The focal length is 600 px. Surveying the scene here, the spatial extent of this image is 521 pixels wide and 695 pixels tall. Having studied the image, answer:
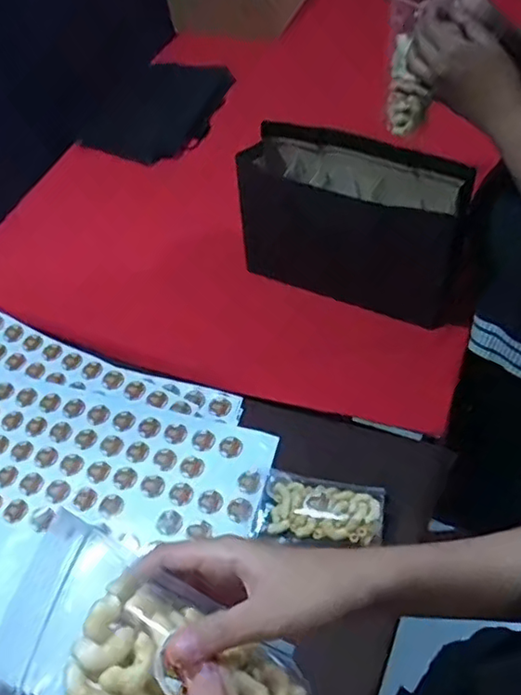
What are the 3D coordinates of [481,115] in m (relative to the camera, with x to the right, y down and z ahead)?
(0.237, -0.248, 0.654)

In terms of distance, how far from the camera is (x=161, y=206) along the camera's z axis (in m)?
1.104

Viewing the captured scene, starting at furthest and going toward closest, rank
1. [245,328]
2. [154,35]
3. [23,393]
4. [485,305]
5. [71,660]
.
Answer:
1. [154,35]
2. [245,328]
3. [23,393]
4. [485,305]
5. [71,660]

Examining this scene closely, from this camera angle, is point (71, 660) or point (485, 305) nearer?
point (71, 660)

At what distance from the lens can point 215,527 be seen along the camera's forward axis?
2.384 feet

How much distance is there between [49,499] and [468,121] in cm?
67.1

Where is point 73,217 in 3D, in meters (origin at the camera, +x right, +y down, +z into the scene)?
(-0.365, -0.253, 1.189)

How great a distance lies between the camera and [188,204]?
1.048 meters

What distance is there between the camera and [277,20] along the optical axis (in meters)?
1.415

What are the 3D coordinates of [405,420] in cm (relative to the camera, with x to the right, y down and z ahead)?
(26.8, 13.5, 111.1)

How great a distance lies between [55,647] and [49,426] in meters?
0.571

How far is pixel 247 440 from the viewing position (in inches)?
30.93

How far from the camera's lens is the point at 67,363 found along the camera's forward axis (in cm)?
89.2

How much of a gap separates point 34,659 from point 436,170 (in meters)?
0.691

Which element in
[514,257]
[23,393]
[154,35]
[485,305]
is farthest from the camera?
[154,35]

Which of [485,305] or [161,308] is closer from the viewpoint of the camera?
[485,305]

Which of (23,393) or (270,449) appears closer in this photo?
(270,449)

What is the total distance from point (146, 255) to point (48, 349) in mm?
348

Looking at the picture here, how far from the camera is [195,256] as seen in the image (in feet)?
3.634

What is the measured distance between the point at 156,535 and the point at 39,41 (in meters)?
0.840

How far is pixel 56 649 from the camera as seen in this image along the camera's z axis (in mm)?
285

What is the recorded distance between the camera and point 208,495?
753mm

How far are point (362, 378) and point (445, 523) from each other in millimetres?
623
